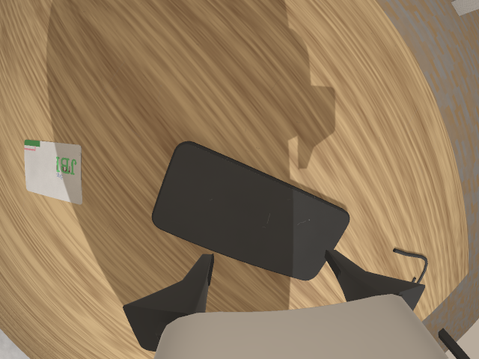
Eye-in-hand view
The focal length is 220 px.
The approach-axis offset between the TCP and the phone is 2.0 in.
In the gripper's camera frame, the direction toward the card is up.
Seen from the gripper's frame, the fingertips reach the point at (373, 38) by moving 3.9 in right, 6.0 in up and 2.6 in forward.
The straight-line distance between the gripper tips and the point at (105, 327) is 9.9 in.
The arm's lateral step to align the jaws with the point at (440, 257) is 9.9 in right.
In the photo, the card is found to the left of the gripper.
